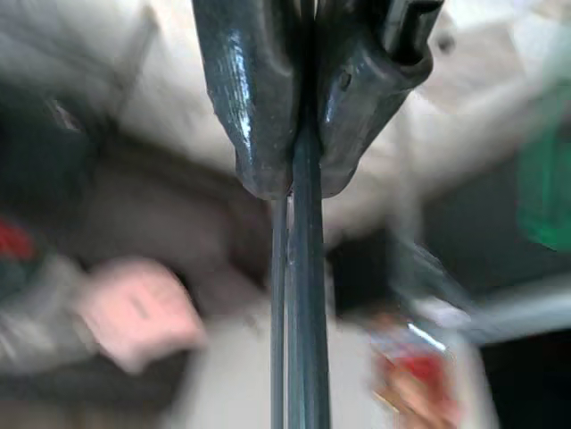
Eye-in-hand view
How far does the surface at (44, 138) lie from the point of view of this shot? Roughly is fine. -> 96 centimeters.
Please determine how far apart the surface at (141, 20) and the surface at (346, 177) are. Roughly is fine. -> 95 centimeters.
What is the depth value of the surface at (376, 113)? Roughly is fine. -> 6 centimeters.
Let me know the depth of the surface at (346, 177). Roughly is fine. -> 8 centimeters.
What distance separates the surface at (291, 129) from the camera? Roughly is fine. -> 7 centimeters.
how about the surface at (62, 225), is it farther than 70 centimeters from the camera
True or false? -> True.
